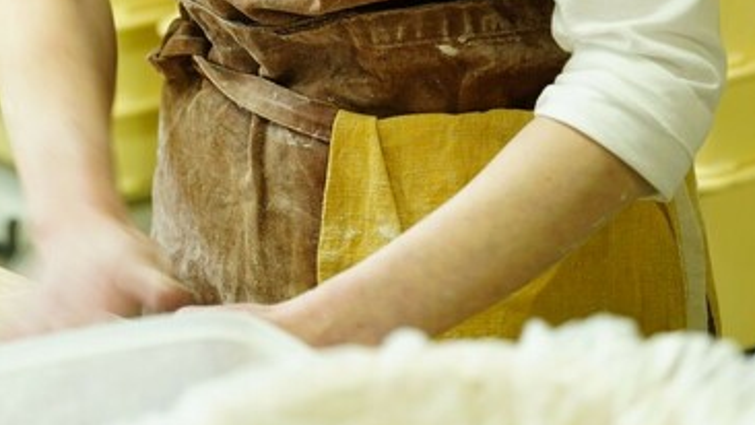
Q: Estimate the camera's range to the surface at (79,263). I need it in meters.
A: 1.90 meters
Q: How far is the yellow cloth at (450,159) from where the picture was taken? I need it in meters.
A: 1.99 meters
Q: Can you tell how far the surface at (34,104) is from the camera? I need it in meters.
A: 2.06 meters
